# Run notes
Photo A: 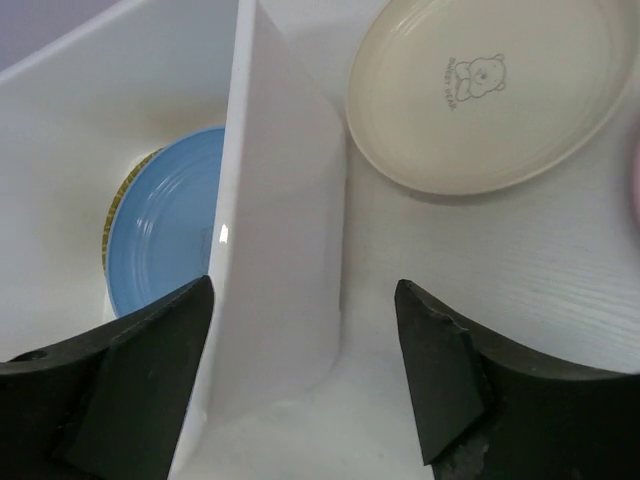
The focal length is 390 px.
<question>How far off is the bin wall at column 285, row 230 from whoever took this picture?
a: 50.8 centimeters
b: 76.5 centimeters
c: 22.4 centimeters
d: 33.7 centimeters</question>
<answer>c: 22.4 centimeters</answer>
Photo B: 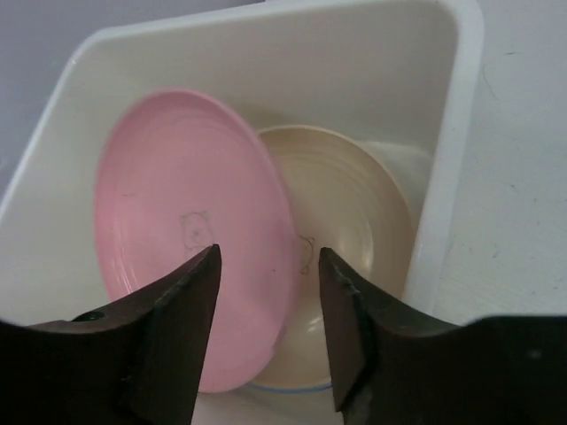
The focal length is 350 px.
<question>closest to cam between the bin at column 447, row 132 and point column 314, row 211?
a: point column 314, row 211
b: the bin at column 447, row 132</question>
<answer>b: the bin at column 447, row 132</answer>
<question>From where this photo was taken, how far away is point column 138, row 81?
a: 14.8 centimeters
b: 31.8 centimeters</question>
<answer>b: 31.8 centimeters</answer>
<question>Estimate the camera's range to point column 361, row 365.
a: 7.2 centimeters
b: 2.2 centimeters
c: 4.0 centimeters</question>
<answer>a: 7.2 centimeters</answer>
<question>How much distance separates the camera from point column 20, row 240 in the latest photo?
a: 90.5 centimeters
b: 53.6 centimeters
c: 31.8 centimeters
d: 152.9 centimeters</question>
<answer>c: 31.8 centimeters</answer>
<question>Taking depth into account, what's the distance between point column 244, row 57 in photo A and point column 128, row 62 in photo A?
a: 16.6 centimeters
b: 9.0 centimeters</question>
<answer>a: 16.6 centimeters</answer>
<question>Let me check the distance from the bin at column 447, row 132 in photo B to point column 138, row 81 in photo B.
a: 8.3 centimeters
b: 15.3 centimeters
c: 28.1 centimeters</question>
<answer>c: 28.1 centimeters</answer>
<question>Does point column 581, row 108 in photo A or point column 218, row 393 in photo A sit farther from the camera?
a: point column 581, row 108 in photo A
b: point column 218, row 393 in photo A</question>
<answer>a: point column 581, row 108 in photo A</answer>
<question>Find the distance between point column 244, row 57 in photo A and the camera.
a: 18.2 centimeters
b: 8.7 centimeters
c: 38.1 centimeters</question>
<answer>a: 18.2 centimeters</answer>
